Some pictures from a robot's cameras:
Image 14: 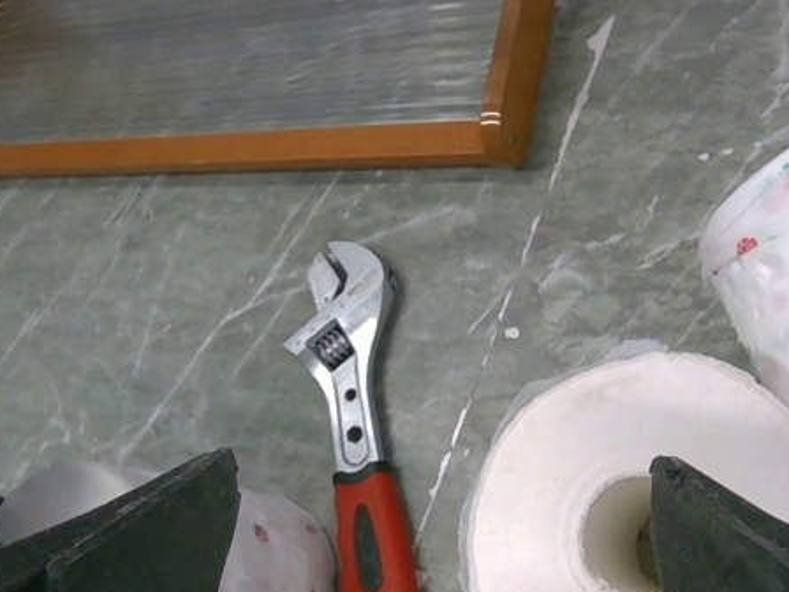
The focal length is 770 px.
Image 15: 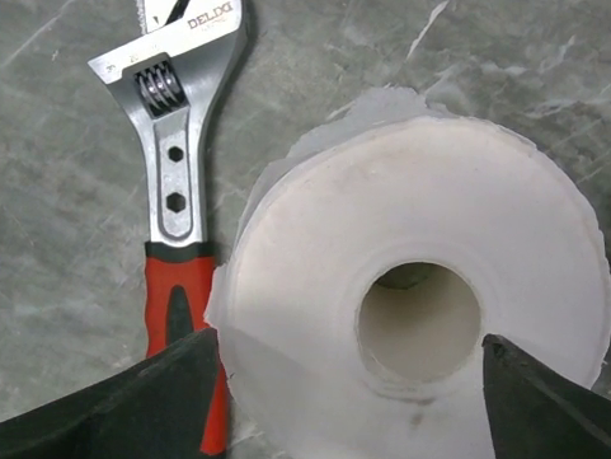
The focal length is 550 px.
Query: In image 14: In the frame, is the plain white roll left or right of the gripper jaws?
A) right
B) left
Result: A) right
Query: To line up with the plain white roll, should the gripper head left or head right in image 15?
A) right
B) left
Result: A) right
